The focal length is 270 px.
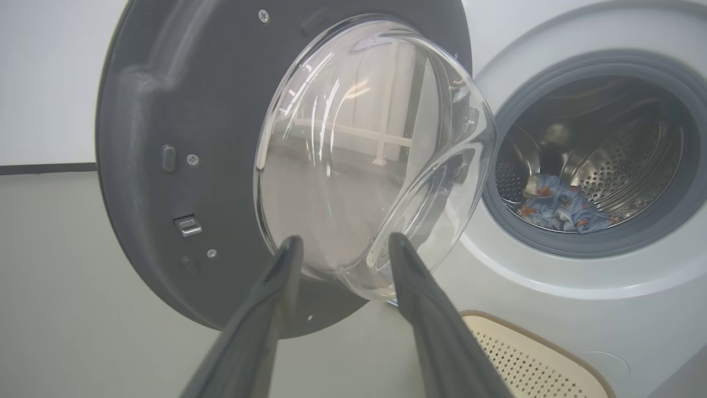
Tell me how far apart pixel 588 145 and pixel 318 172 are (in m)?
0.76

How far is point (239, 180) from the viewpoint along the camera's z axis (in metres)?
0.19

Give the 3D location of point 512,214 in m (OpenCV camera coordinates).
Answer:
(0.313, 0.041, 0.521)

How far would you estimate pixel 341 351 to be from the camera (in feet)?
1.95

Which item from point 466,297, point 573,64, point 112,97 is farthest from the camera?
point 466,297

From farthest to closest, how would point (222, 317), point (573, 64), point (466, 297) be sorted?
point (466, 297)
point (573, 64)
point (222, 317)

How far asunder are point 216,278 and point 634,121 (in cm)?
86.5

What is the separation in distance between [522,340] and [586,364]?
10.3 centimetres

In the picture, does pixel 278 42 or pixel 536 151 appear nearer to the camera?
pixel 278 42

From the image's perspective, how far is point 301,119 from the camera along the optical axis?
20.6 centimetres

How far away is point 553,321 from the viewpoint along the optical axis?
1.690 ft

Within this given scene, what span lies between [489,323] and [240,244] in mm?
547

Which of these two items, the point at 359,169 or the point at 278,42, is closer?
the point at 278,42

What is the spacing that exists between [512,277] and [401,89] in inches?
18.58

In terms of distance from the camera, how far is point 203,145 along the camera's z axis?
0.17m

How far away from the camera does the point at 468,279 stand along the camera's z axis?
57.2 centimetres

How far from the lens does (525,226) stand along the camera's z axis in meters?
0.52

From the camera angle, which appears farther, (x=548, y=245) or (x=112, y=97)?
(x=548, y=245)

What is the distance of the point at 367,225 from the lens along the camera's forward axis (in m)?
0.25

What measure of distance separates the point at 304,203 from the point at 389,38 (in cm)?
15.8

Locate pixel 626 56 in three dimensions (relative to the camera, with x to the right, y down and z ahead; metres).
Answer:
(0.374, -0.189, 0.344)

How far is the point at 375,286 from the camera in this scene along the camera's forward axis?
23.5 centimetres

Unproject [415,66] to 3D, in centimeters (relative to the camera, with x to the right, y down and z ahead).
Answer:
(5.7, -11.8, 24.6)
